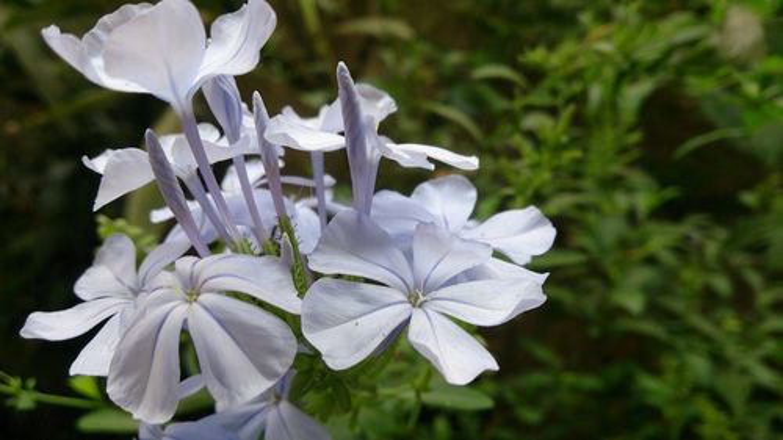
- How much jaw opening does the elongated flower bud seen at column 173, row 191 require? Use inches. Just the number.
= 0.1
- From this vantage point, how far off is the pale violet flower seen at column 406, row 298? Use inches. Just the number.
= 6.5
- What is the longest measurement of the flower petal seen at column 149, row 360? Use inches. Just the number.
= 0.7
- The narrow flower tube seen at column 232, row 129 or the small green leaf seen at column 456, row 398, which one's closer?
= narrow flower tube
